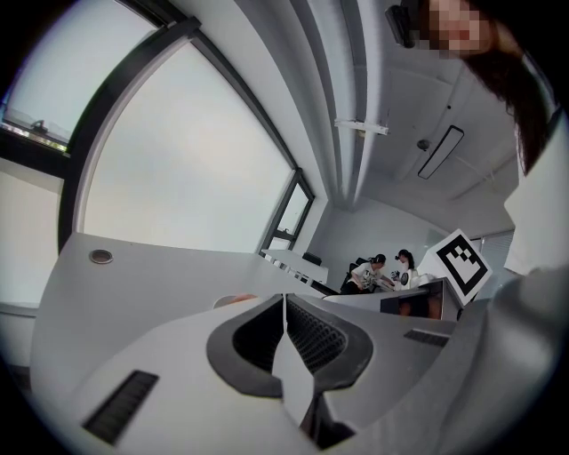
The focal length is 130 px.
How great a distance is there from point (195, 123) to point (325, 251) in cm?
314.9

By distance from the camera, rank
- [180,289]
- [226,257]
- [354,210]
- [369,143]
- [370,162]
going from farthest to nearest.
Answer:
1. [354,210]
2. [370,162]
3. [369,143]
4. [226,257]
5. [180,289]

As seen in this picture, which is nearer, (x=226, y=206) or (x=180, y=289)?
(x=180, y=289)

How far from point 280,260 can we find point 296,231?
1.306 metres

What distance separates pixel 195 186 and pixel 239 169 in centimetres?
38.0

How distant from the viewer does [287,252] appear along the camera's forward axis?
5.060ft

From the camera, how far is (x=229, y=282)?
1.393ft

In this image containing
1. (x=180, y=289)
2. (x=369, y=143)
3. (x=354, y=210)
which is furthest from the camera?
(x=354, y=210)

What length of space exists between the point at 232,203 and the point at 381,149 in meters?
3.064

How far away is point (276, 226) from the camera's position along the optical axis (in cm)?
161.4

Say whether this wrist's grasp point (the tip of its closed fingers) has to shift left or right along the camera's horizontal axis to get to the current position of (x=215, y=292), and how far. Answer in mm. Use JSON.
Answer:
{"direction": "left", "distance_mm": 201}

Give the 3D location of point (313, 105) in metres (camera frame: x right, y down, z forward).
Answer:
(0.237, -1.001, 0.855)

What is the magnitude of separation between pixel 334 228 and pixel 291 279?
104.92 inches

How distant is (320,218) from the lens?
7.620 ft

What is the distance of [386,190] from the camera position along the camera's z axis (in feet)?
9.127

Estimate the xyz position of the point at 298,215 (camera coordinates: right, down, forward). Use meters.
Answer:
(0.239, -0.213, 2.275)

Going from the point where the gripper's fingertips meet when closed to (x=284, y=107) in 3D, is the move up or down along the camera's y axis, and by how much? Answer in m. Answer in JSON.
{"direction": "up", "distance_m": 0.892}

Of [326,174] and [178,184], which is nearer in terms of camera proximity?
[178,184]

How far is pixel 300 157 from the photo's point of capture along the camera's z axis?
1366 millimetres

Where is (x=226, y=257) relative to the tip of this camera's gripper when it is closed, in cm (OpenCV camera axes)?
(-29.2, 9.1, 51.0)

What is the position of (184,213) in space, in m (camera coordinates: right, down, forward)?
(-0.646, -0.092, 0.751)

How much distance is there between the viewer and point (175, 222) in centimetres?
71.6

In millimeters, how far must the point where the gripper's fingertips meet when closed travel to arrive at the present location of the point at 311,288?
671

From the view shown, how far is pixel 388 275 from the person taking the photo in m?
2.466

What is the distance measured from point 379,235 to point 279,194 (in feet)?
8.350

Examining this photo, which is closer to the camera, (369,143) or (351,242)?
(369,143)

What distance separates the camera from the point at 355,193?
2278 mm
